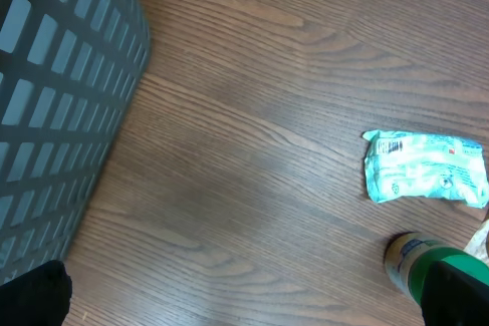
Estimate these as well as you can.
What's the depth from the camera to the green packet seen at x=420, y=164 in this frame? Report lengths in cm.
around 33.8 centimetres

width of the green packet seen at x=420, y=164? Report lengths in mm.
around 66 millimetres

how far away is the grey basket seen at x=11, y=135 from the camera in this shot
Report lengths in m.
around 0.180 metres

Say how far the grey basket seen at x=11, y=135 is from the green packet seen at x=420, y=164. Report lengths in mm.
around 358 millimetres

